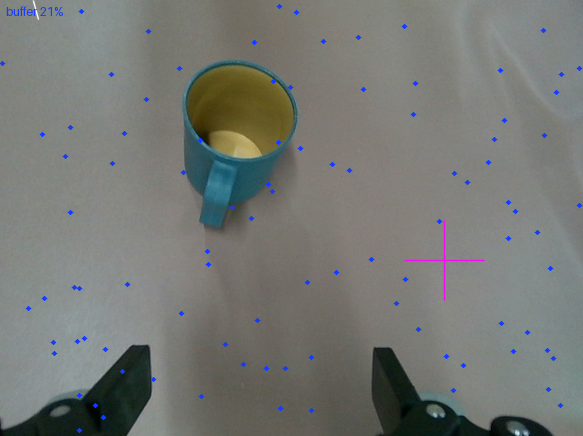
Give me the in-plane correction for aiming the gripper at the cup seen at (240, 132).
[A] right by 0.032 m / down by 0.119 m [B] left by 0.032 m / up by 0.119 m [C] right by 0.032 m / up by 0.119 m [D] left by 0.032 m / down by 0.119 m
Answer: B
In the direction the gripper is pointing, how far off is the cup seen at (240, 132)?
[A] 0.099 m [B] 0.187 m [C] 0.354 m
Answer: B
